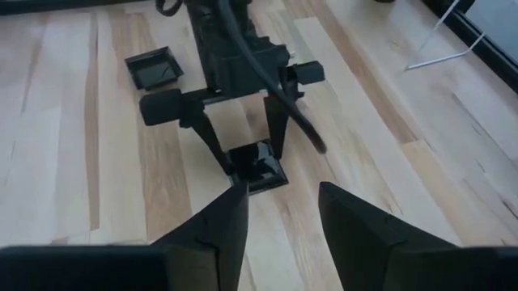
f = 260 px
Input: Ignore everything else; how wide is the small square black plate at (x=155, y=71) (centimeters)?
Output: Probably around 6.2 centimeters.
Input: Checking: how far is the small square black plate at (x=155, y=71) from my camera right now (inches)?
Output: Roughly 14.3 inches from the viewpoint.
